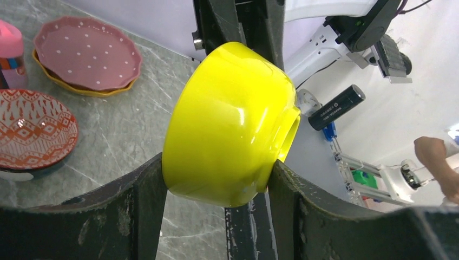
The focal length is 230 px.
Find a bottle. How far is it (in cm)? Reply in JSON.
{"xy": [13, 76], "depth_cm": 36.1}
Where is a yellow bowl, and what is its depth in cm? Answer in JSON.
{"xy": [235, 120], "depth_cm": 11.3}
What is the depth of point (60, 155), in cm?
32.5
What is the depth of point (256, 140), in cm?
11.5
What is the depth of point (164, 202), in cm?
13.0
